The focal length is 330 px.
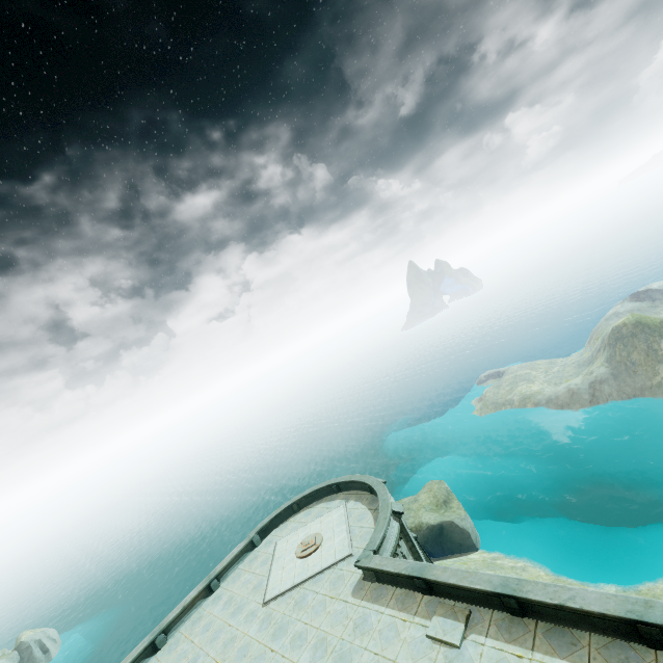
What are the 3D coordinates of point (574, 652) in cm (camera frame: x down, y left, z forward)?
(939, -709, 970)

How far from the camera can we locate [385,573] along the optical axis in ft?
49.6

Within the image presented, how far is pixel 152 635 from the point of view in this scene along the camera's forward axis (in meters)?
19.4

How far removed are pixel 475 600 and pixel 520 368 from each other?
49.2 m

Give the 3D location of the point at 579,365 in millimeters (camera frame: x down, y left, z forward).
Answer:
(4878, -34957, 46897)

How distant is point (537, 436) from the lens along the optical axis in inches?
1630

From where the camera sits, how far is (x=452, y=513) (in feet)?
94.6

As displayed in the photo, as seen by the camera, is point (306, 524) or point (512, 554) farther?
point (512, 554)

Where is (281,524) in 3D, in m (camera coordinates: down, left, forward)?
(15.24, 3.97, 26.13)

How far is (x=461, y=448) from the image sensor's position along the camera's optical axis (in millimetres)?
47242

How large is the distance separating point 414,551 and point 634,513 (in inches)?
970

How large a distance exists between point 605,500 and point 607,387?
41.1ft

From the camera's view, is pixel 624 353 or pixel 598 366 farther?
pixel 598 366

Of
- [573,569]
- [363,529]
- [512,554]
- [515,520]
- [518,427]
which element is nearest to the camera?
[363,529]

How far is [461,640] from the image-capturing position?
1147 cm

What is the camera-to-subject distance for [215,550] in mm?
64458

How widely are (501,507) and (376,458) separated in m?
31.2

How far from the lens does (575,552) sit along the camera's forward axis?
24914mm

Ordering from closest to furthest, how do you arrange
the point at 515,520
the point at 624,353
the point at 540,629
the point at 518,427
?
the point at 540,629 < the point at 515,520 < the point at 624,353 < the point at 518,427

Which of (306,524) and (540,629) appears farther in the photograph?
(306,524)

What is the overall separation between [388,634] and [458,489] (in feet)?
97.1

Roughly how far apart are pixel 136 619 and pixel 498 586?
7090 cm

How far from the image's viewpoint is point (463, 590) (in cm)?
1255
